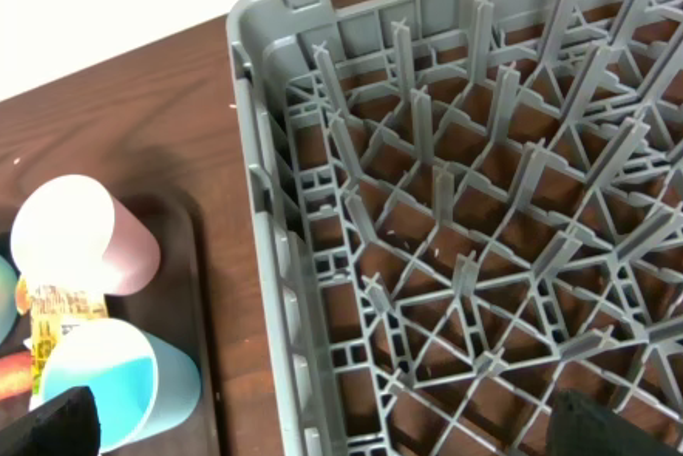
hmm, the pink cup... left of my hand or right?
Left

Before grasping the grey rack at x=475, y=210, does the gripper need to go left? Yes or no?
No

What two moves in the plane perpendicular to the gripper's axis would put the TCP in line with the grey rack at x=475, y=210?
10.1 cm to the right, then 5.3 cm down

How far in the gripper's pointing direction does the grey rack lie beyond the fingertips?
26.3 cm

